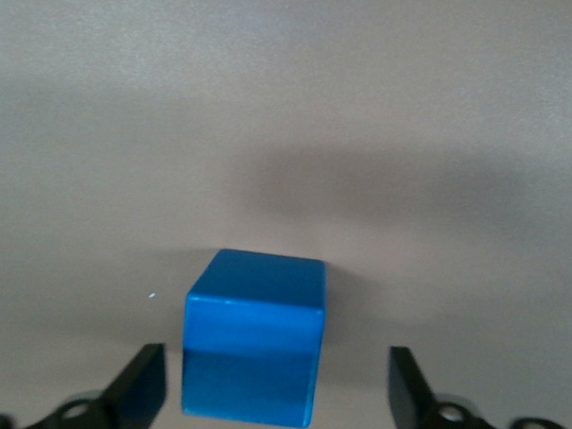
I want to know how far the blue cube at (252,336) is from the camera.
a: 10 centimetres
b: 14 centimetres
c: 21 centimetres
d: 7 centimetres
b
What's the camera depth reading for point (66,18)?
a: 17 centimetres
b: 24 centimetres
a
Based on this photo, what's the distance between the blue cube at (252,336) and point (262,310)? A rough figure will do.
1 centimetre
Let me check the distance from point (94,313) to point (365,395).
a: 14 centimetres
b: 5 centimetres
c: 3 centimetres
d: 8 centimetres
a
